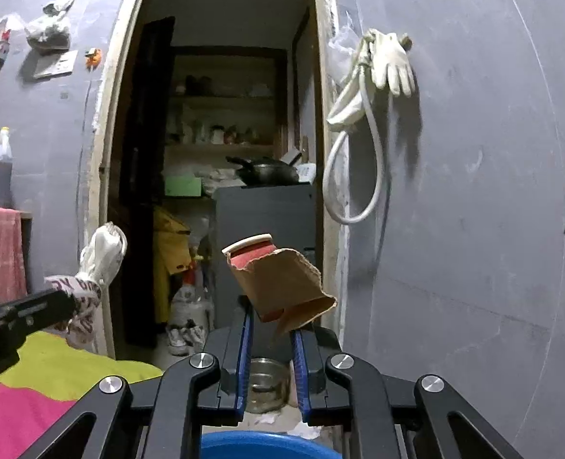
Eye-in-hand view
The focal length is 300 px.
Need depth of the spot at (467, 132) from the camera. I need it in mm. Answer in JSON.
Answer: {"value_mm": 464}
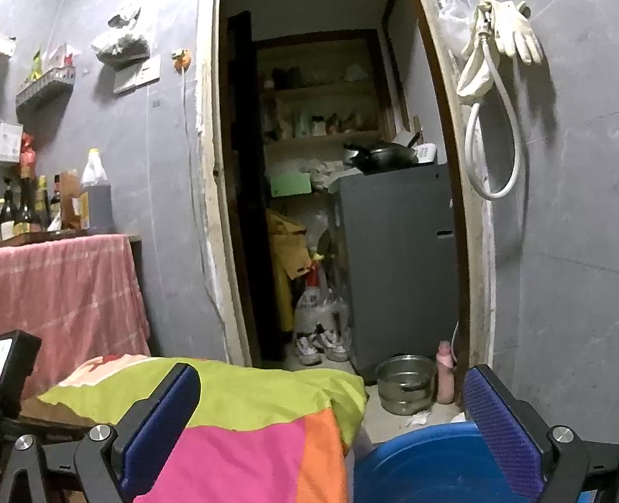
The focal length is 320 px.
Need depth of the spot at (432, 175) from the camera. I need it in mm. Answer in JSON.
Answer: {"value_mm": 1116}
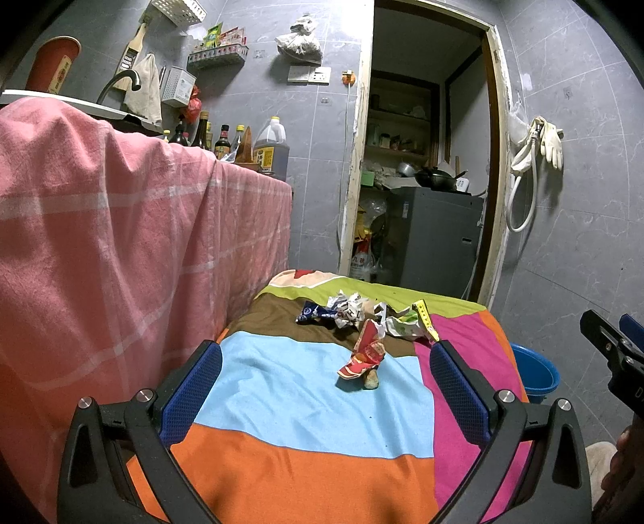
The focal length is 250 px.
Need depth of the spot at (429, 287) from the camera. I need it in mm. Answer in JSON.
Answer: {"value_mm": 1334}
